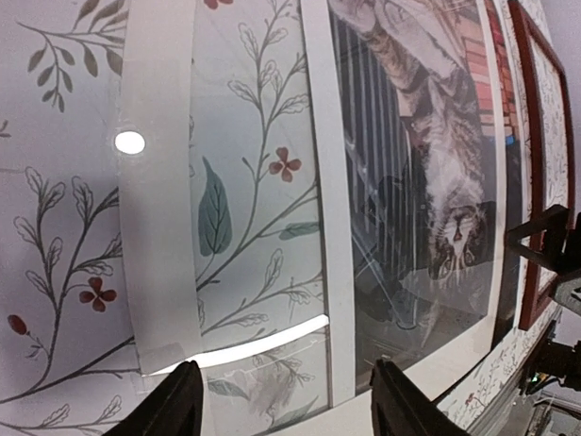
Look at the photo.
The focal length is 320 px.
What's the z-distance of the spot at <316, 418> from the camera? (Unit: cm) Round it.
~15 centimeters.
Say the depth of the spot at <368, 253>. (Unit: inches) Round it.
~6 inches.
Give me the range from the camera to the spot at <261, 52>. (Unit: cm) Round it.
~12 centimeters.
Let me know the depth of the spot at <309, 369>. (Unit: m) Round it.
~0.14 meters.
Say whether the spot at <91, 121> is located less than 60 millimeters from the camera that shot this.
No.
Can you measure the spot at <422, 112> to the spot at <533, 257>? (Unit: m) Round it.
~0.20 meters.
